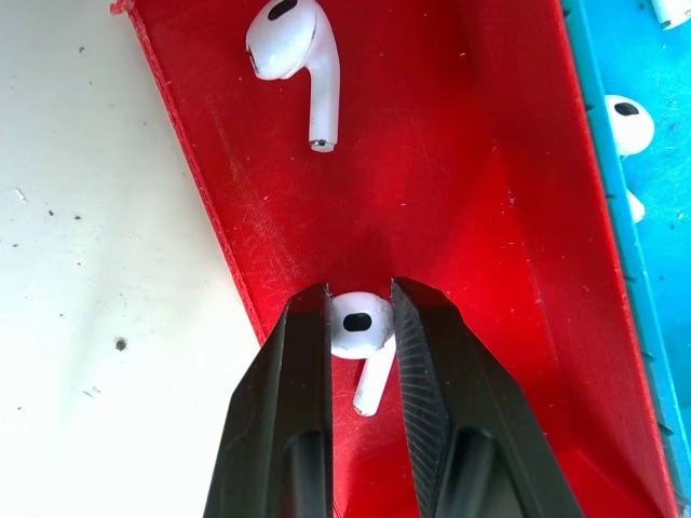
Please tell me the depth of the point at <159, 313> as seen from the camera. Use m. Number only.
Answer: 0.119
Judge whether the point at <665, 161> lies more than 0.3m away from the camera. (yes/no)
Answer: No.
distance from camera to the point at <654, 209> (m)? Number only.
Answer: 0.119
